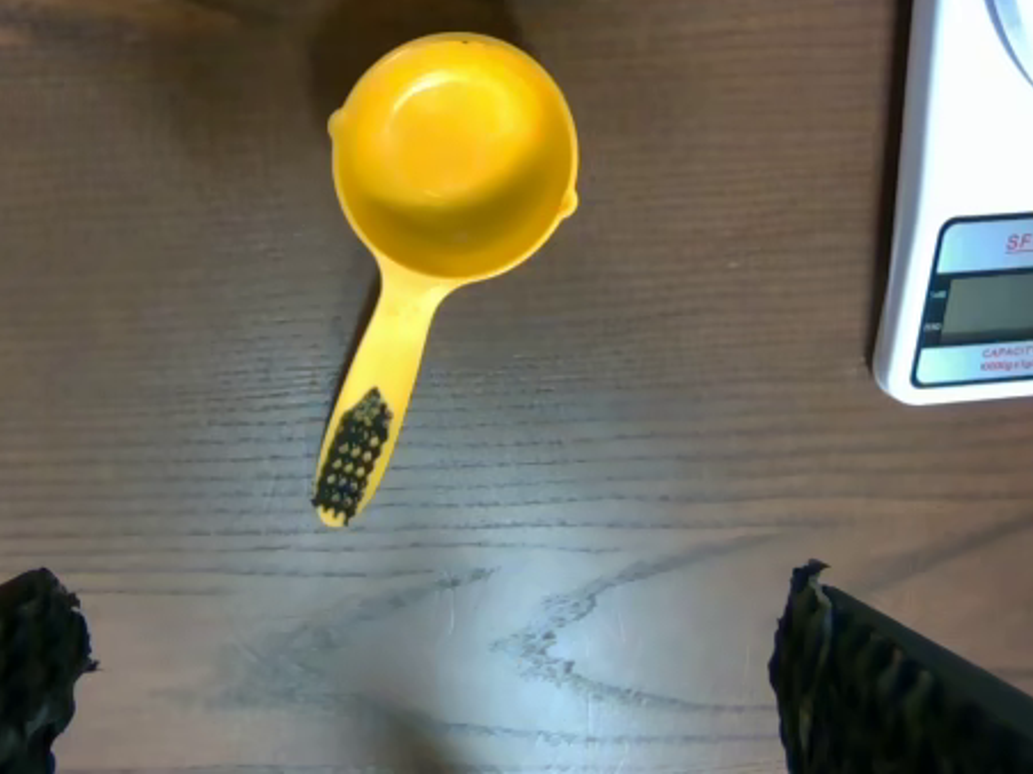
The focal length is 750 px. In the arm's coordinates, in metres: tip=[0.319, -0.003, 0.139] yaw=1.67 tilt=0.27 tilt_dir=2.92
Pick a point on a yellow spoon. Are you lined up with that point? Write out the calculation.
Yellow spoon: at (454, 136)
Spot straight below the gripper: (394, 389)
Gap right in the picture ≈ 0.017 m
Gap up in the picture ≈ 0.075 m
Picture right, in the arm's axes = (cos(yaw), sin(yaw)) = (cos(1.67), sin(1.67)) = (-0.099, 0.995)
Picture up, in the arm's axes = (-sin(yaw), cos(yaw)) = (-0.995, -0.099)
Move = gap right × picture right + gap up × picture up = 0.017 × (-0.099, 0.995) + 0.075 × (-0.995, -0.099) = (-0.076, 0.009) m
Target = tip + move = (0.319, -0.003) + (-0.076, 0.009) = (0.243, 0.006) m
Distance to move = √((-0.076)² + 0.009²) = 0.077 m
Lined up (within 0.02 m)? 0.077 ≥ 0.02, so no
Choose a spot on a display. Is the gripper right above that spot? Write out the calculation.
Display: at (1004, 305)
Spot straight below the gripper: (394, 389)
Gap right in the picture ≈ 0.191 m
Gap up in the picture ≈ 0.026 m
Picture right, in the arm's axes = (cos(yaw), sin(yaw)) = (cos(1.67), sin(1.67)) = (-0.099, 0.995)
Picture up, in the arm's axes = (-sin(yaw), cos(yaw)) = (-0.995, -0.099)
Move = gap right × picture right + gap up × picture up = 0.191 × (-0.099, 0.995) + 0.026 × (-0.995, -0.099) = (-0.045, 0.187) m
Target = tip + move = (0.319, -0.003) + (-0.045, 0.187) = (0.274, 0.184) m
Distance to move = √((-0.045)² + 0.187²) = 0.192 m
Lined up (within 0.02 m)? 0.192 ≥ 0.02, so no
